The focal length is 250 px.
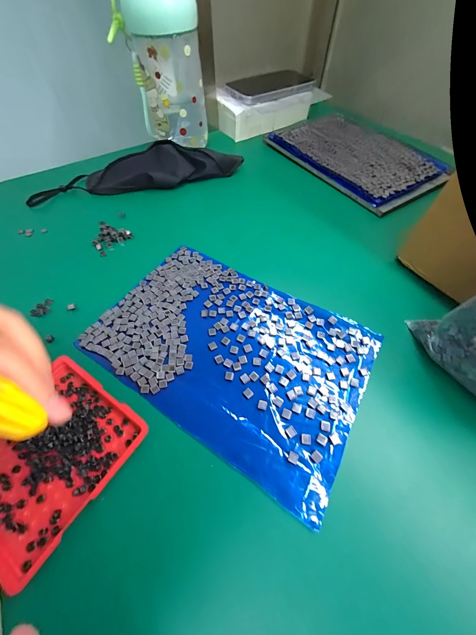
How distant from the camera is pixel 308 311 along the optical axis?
0.757ft

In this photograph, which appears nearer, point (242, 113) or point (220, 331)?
point (220, 331)

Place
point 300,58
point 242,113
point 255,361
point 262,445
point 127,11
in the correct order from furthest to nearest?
1. point 300,58
2. point 242,113
3. point 127,11
4. point 255,361
5. point 262,445

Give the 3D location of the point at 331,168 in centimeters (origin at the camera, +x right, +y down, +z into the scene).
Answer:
(13.5, -21.4, 35.5)

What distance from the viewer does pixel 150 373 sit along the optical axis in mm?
198

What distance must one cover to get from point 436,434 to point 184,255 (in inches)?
11.51

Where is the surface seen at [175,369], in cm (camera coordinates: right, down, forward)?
(-5.1, 4.3, 20.1)

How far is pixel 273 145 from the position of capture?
0.40m

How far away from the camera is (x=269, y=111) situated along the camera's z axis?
42.1cm

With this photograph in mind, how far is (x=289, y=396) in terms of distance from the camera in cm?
19.0

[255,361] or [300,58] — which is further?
[300,58]

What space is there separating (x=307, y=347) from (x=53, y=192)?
1.269 ft

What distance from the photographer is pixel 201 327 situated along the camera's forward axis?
222 millimetres

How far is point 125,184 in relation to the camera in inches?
13.02

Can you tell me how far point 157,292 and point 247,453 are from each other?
164 mm

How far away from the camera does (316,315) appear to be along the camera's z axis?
227mm

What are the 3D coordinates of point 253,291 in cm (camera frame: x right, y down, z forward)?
(1.5, -2.6, 24.5)

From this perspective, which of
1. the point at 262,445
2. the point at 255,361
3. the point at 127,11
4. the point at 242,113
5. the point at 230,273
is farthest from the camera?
the point at 242,113

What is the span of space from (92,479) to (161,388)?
0.07 metres

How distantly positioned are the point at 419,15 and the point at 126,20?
476mm

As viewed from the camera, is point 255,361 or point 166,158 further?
point 166,158

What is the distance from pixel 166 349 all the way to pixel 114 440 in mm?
75

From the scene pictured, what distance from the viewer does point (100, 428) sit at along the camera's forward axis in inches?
7.00
